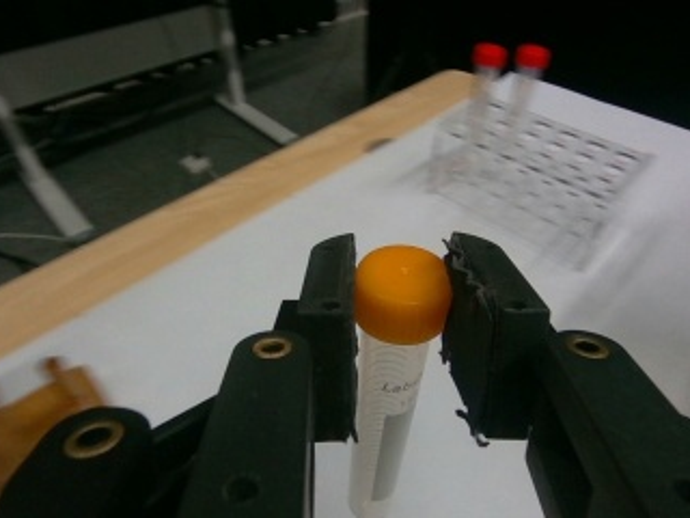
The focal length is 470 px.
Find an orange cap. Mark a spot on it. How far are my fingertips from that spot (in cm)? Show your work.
Where the fingertips would meet: pixel (397, 290), depth ≈ 11.4 cm
Orange cap: pixel (399, 275), depth ≈ 9.4 cm
Forward = object depth - fingertip depth = 9.4 - 11.4 = -2.0 cm
Right of the fingertips ≈ -0.1 cm
Down from the fingertips ≈ -0.4 cm
Straight-line distance = √(forward² + right² + down²) = √((-2.0)² + (-0.1)² + (-0.4)²) = 2.0 cm
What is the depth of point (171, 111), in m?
1.87
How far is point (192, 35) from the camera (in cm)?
163.1
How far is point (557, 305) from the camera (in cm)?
34.7
